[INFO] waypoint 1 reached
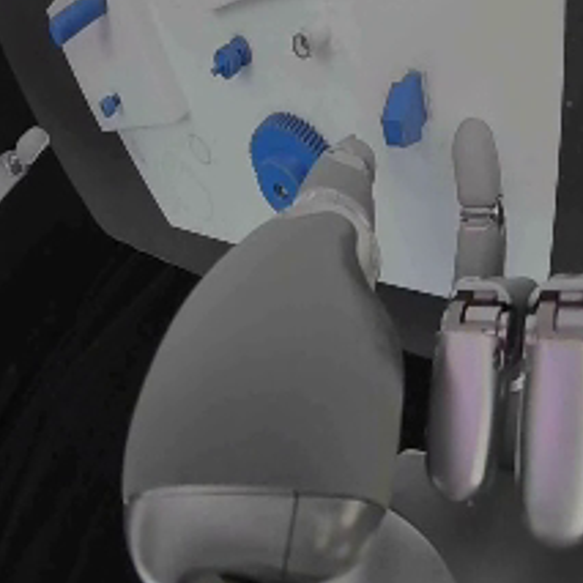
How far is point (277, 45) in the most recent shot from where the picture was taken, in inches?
Close to 6.5 in.
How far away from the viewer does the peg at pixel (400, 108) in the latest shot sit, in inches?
Around 5.0 in.
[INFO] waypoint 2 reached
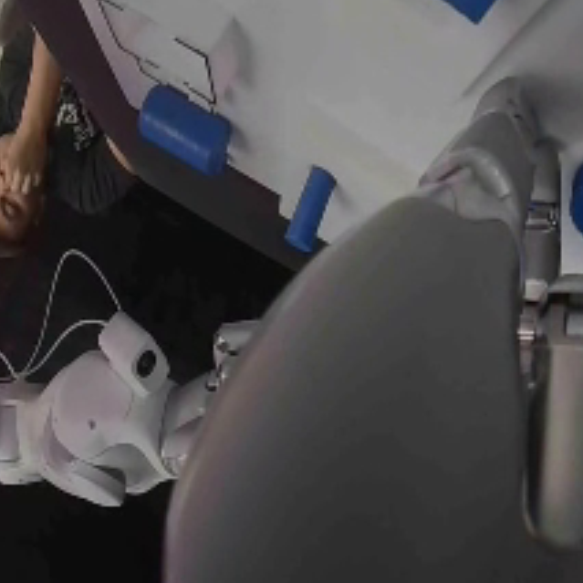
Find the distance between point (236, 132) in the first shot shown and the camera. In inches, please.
It's 9.1 in away.
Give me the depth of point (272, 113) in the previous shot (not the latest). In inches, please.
That's 7.9 in.
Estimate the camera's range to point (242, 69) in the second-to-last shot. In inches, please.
Maybe 7.6 in.
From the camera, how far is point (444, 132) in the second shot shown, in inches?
Roughly 5.3 in.
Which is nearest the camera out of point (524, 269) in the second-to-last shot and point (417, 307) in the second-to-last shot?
Looks like point (524, 269) in the second-to-last shot.
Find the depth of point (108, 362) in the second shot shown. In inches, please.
Around 12.1 in.
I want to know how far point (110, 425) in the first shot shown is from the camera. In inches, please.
Around 33.3 in.
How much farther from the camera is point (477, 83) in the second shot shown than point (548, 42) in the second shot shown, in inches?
Just about 1.2 in.
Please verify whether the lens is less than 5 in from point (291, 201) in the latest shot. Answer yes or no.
No
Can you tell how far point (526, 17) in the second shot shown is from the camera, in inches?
The camera is 2.7 in from point (526, 17) in the second shot shown.
